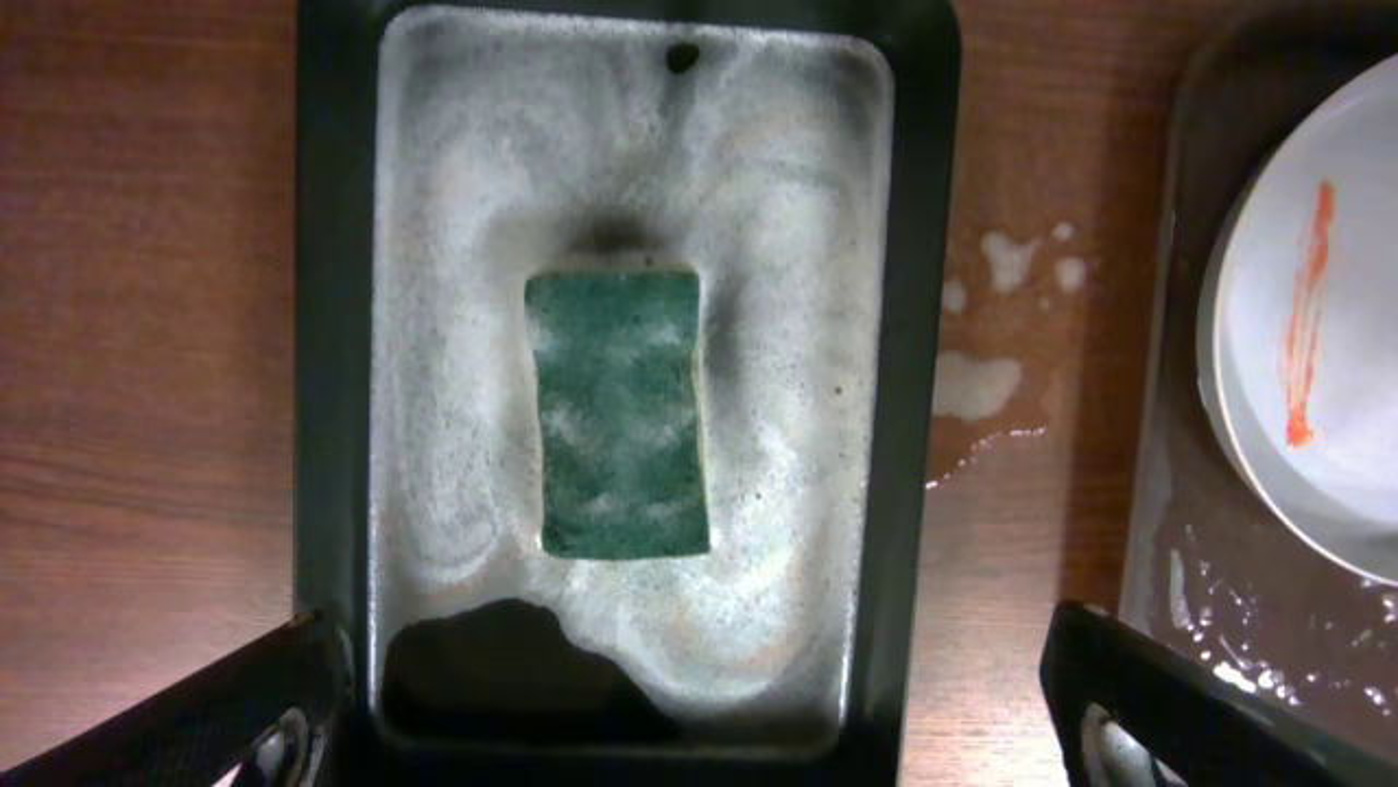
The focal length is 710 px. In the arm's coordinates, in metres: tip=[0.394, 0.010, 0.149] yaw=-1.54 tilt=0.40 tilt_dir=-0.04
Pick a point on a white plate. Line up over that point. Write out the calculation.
White plate: at (1298, 304)
Spot straight below the gripper: (685, 478)
Gap right in the image ≈ 0.223 m
Gap up in the image ≈ 0.058 m
Image right, in the arm's axes = (cos(yaw), sin(yaw)) = (cos(-1.54), sin(-1.54)) = (0.031, -1.000)
Image up, in the arm's axes = (-sin(yaw), cos(yaw)) = (1.000, 0.031)
Move = gap right · image right + gap up · image up = 0.223 · (0.031, -1.000) + 0.058 · (1.000, 0.031) = (0.065, -0.221) m
New position = tip + move = (0.394, 0.010) + (0.065, -0.221) = (0.459, -0.211) m
Distance to move = √(0.065² + (-0.221)²) = 0.230 m
Already lined up (within 0.02 m)? 0.230 ≥ 0.02, so no
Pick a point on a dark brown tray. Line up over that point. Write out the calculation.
Dark brown tray: at (1239, 597)
Spot straight below the gripper: (685, 478)
Gap right in the image ≈ 0.211 m
Gap up in the image ≈ -0.052 m
Image right, in the arm's axes = (cos(yaw), sin(yaw)) = (cos(-1.54), sin(-1.54)) = (0.031, -1.000)
Image up, in the arm's axes = (-sin(yaw), cos(yaw)) = (1.000, 0.031)
Move = gap right · image right + gap up · image up = 0.211 · (0.031, -1.000) + (-0.052) · (1.000, 0.031) = (-0.045, -0.213) m
New position = tip + move = (0.394, 0.010) + (-0.045, -0.213) = (0.349, -0.203) m
Distance to move = √((-0.045)² + (-0.213)²) = 0.218 m
Already lined up (within 0.02 m)? 0.218 ≥ 0.02, so no
